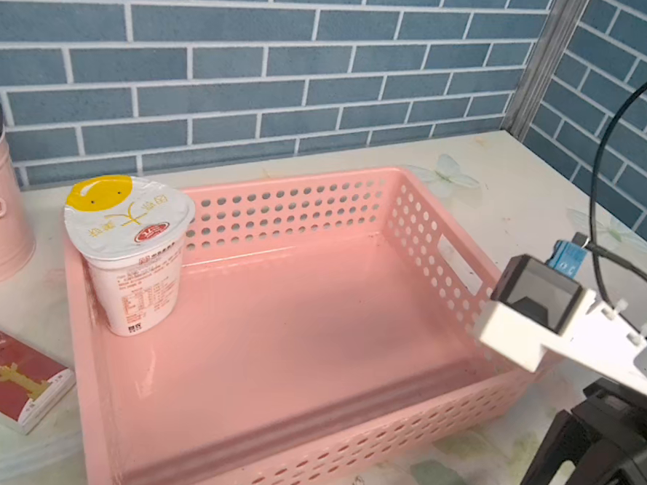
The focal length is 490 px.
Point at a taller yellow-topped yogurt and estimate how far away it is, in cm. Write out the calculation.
Pixel: (131, 254)
Edges: (73, 245), (181, 267)
Size in the image = √((181 − 73)² + (267 − 245)²) = 110 px
Actual size ≈ 7.9 cm
Depth = focal length × actual size ÷ size in the image = 490 × 7.9 ÷ 110 = 35.2 cm
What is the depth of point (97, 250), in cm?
33.9
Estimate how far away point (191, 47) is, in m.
0.537
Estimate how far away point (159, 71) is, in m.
0.538
